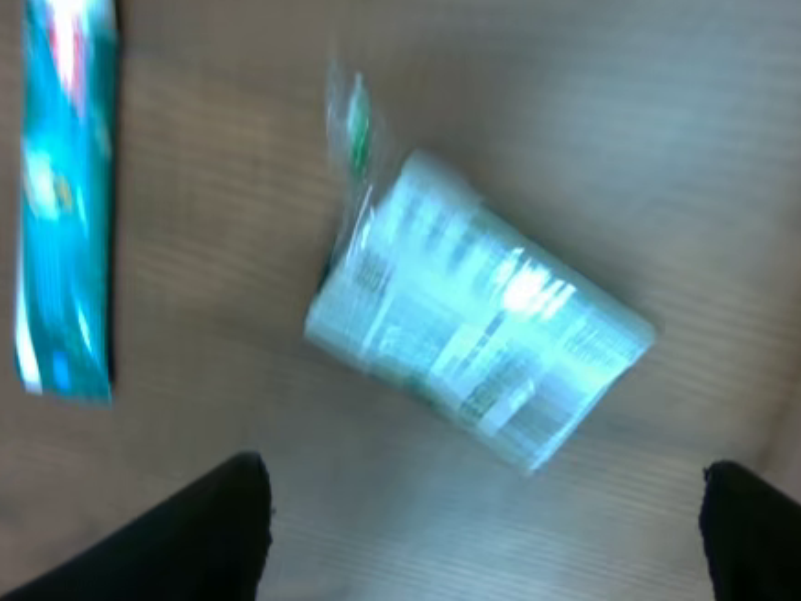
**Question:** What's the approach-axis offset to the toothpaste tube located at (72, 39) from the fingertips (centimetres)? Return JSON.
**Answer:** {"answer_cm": 10.8}

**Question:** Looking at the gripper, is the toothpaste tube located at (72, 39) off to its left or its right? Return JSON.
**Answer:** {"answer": "left"}

